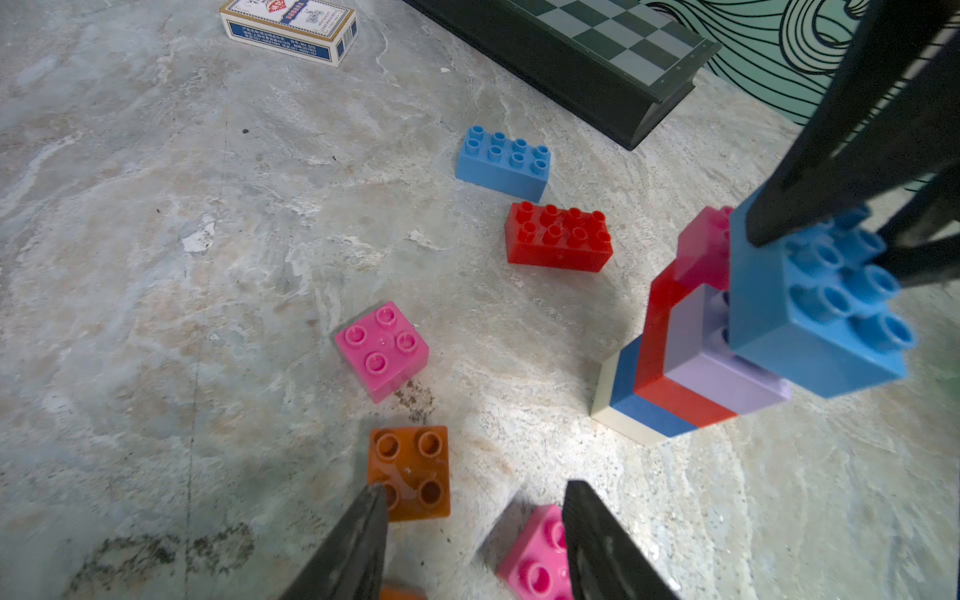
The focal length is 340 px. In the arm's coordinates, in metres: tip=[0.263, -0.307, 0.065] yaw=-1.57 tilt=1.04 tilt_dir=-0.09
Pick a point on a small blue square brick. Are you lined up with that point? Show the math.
Small blue square brick: at (498, 163)
Spot straight below the gripper: (452, 508)
Error right in the image ≈ 0.022 m
Error up in the image ≈ 0.192 m
Image right, in the arm's axes = (cos(yaw), sin(yaw)) = (cos(-1.57), sin(-1.57)) = (0.001, -1.000)
Image up, in the arm's axes = (-sin(yaw), cos(yaw)) = (1.000, 0.001)
Move = error right × image right + error up × image up = 0.022 × (0.001, -1.000) + 0.192 × (1.000, 0.001) = (0.192, -0.022) m
Goal = tip + move = (0.263, -0.307) + (0.192, -0.022) = (0.455, -0.329) m
Distance to move = √(0.192² + (-0.022)²) = 0.193 m
Lined up (within 0.02 m)? 0.193 ≥ 0.02, so no
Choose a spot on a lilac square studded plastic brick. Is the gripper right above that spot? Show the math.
Lilac square studded plastic brick: at (701, 363)
Spot straight below the gripper: (452, 508)
Error right in the image ≈ 0.075 m
Error up in the image ≈ 0.037 m
Image right, in the arm's axes = (cos(yaw), sin(yaw)) = (cos(-1.57), sin(-1.57)) = (0.001, -1.000)
Image up, in the arm's axes = (-sin(yaw), cos(yaw)) = (1.000, 0.001)
Move = error right × image right + error up × image up = 0.075 × (0.001, -1.000) + 0.037 × (1.000, 0.001) = (0.037, -0.075) m
Goal = tip + move = (0.263, -0.307) + (0.037, -0.075) = (0.300, -0.382) m
Distance to move = √(0.037² + (-0.075)²) = 0.084 m
Lined up (within 0.02 m)? 0.084 ≥ 0.02, so no
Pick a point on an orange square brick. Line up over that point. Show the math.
Orange square brick: at (408, 457)
Spot straight below the gripper: (452, 508)
Error right in the image ≈ -0.020 m
Error up in the image ≈ 0.015 m
Image right, in the arm's axes = (cos(yaw), sin(yaw)) = (cos(-1.57), sin(-1.57)) = (0.001, -1.000)
Image up, in the arm's axes = (-sin(yaw), cos(yaw)) = (1.000, 0.001)
Move = error right × image right + error up × image up = -0.020 × (0.001, -1.000) + 0.015 × (1.000, 0.001) = (0.015, 0.020) m
Goal = tip + move = (0.263, -0.307) + (0.015, 0.020) = (0.278, -0.287) m
Distance to move = √(0.015² + 0.020²) = 0.025 m
Lined up to begin with (within 0.02 m)? 0.025 ≥ 0.02, so no
